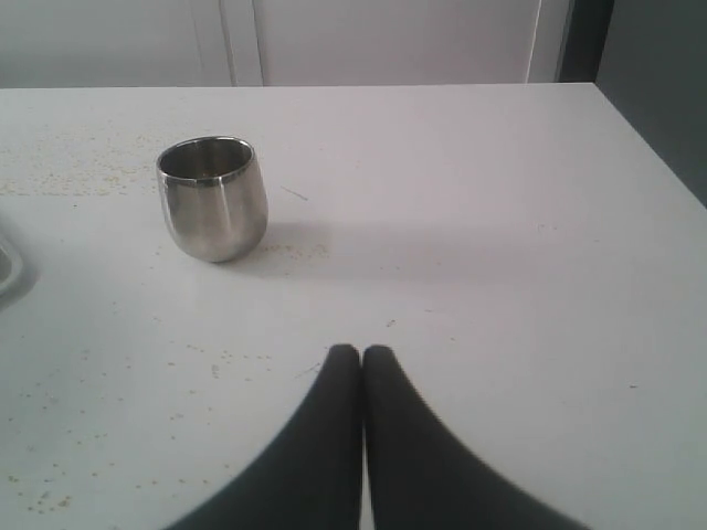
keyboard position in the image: not in this picture
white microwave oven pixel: not in view
small steel cup (x, y): (212, 200)
